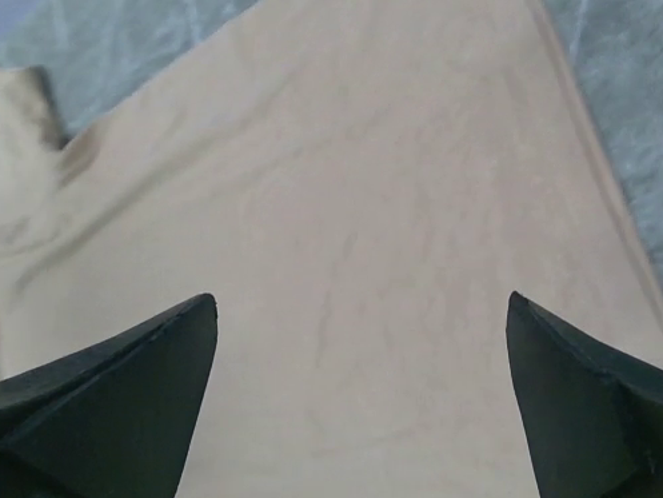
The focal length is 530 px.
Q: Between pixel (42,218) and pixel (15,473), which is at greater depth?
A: Pixel (42,218), it's more distant.
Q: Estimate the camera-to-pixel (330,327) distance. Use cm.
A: About 38.5 cm.
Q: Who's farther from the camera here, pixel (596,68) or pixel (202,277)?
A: Pixel (202,277) is farther.
